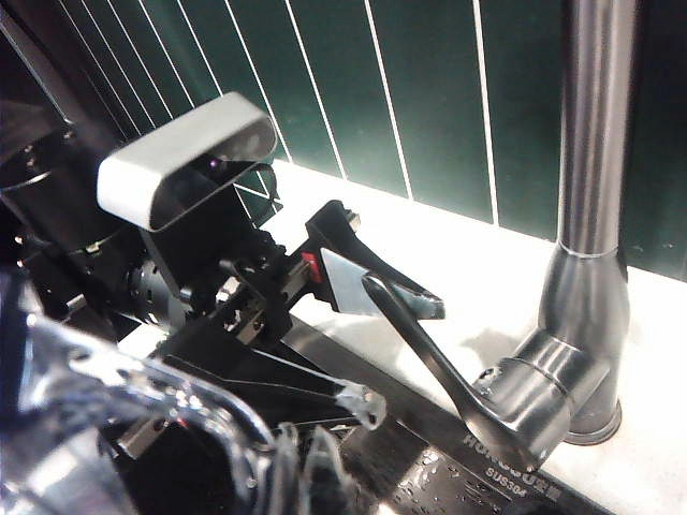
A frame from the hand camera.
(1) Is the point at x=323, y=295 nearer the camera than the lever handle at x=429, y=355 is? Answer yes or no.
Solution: No
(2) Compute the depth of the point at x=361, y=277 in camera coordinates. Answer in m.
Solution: 0.229 m
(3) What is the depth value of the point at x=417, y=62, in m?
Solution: 0.306 m
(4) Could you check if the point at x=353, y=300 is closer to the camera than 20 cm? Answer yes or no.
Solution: No
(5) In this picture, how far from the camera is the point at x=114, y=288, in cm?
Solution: 25.8 cm
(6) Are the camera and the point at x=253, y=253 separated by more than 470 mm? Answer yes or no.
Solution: No
